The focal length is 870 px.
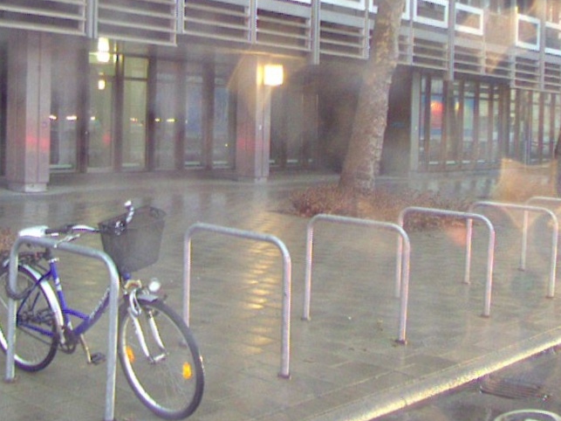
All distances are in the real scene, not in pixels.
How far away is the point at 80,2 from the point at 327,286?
29.3ft

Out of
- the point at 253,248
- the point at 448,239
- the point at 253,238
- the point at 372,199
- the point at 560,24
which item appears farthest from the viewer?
the point at 560,24

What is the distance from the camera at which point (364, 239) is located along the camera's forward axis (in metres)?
12.5

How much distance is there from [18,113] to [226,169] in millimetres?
9905

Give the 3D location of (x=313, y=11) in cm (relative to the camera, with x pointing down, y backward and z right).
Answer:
(-464, -2137, 76)

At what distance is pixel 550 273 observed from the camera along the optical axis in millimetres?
10805

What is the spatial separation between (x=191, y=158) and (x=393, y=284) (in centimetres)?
2036

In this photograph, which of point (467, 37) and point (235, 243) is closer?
point (235, 243)

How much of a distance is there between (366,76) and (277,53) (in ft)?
25.4

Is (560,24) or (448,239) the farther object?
(560,24)

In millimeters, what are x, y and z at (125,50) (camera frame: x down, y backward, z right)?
(-3963, -21893, -3966)

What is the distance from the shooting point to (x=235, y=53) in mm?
23289

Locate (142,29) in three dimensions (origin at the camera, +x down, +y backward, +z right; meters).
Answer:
(-3.68, -18.00, -2.89)

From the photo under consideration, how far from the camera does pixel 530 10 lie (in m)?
32.3

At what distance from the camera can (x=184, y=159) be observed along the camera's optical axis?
2405 centimetres

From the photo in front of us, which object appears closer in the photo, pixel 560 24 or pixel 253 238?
pixel 253 238

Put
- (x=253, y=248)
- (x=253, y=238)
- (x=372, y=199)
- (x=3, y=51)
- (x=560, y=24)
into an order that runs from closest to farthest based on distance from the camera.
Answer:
1. (x=253, y=248)
2. (x=253, y=238)
3. (x=372, y=199)
4. (x=3, y=51)
5. (x=560, y=24)

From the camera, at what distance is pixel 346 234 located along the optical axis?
12.9 metres

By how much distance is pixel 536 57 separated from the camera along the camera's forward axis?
34.1 metres

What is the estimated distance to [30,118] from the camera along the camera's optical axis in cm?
1619

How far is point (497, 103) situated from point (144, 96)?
607 inches

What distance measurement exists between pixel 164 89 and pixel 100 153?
8.29ft

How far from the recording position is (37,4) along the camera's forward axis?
51.3 ft
